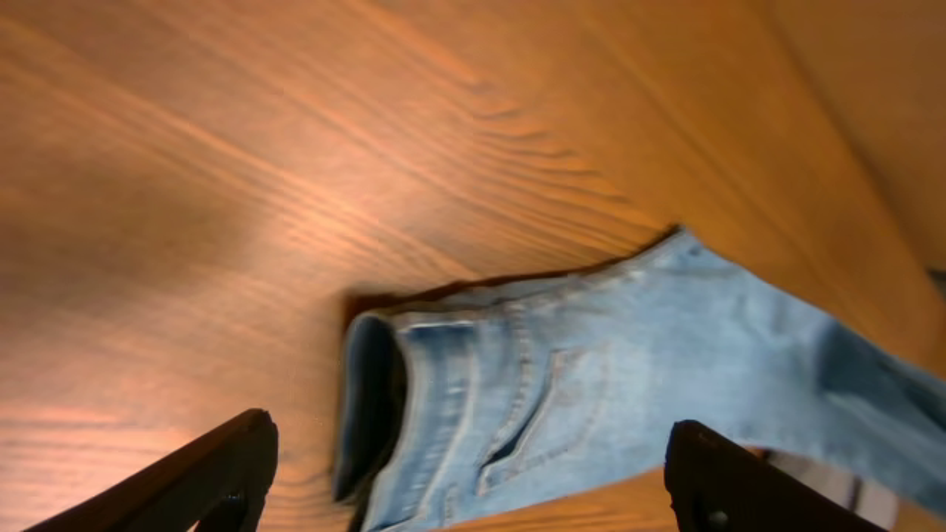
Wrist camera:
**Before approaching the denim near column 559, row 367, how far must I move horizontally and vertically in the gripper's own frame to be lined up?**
Right by 6.7cm, then down by 16.7cm.

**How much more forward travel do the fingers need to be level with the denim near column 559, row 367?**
Roughly 23.6cm.

